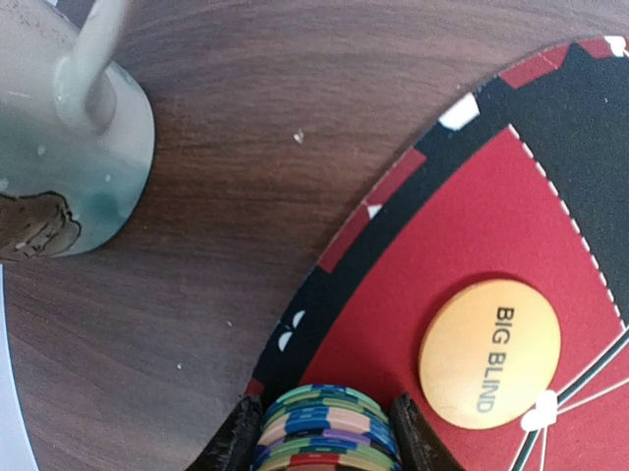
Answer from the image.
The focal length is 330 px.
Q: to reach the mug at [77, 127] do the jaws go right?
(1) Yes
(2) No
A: (2) No
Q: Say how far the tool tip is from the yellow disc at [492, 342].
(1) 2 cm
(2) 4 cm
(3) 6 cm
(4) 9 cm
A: (3) 6 cm
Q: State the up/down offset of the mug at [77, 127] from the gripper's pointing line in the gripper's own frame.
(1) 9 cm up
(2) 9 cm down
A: (1) 9 cm up
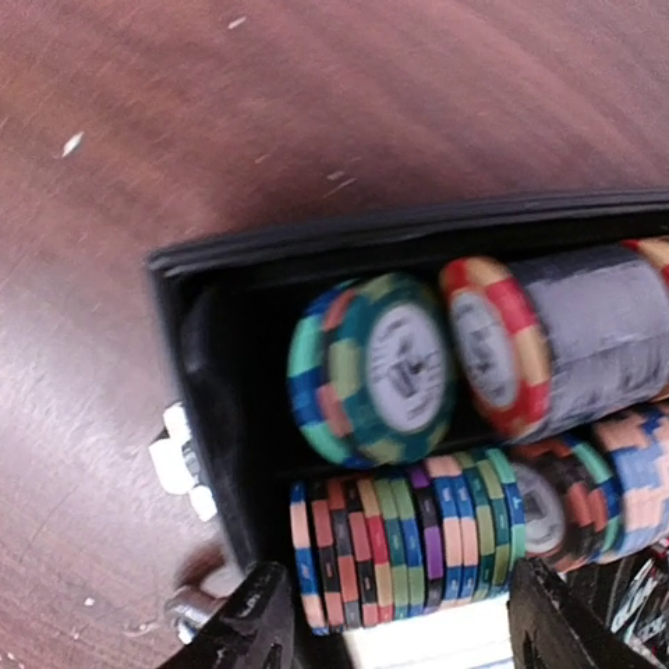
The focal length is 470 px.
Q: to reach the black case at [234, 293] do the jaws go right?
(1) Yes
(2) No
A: (2) No
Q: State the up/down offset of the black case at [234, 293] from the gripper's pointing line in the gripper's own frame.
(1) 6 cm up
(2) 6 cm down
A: (1) 6 cm up
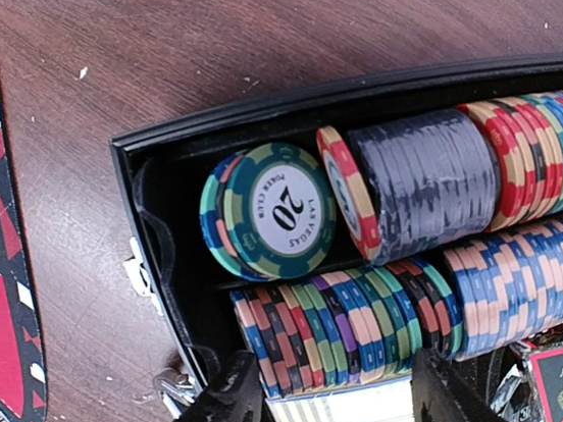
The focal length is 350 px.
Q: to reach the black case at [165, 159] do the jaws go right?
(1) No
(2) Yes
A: (1) No
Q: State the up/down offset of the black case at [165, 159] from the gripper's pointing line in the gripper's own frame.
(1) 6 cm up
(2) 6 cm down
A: (1) 6 cm up
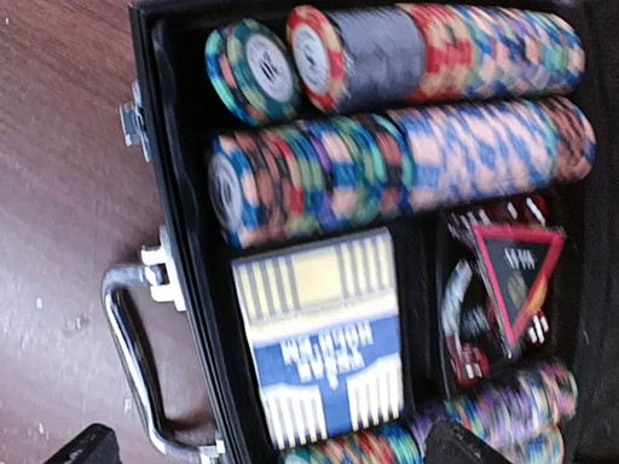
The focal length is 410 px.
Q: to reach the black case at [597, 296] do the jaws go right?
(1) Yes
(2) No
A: (1) Yes
